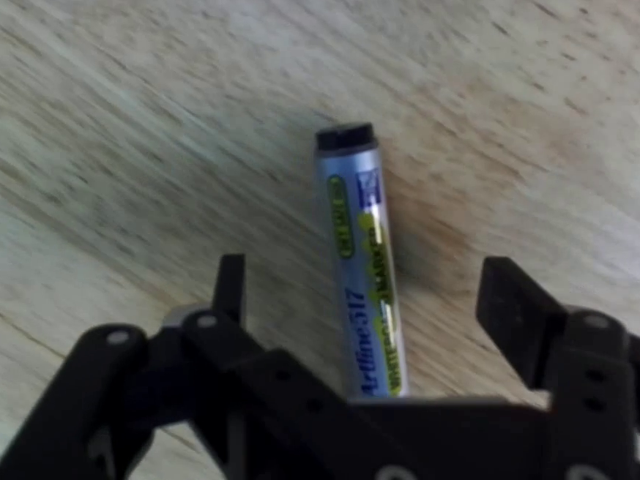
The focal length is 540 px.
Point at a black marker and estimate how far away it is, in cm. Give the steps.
Location: (366, 261)
Opposite edges: (337, 265), (392, 257)
Size in pixels = √((392 - 337)² + (265 - 257)²) = 56 px
Physical size ≈ 1.6 cm
Distance = focal length × physical size / size in pixels = 540 × 1.6 / 56 = 15.4 cm
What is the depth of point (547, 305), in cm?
12.9
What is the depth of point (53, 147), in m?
0.171
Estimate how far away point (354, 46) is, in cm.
15.8
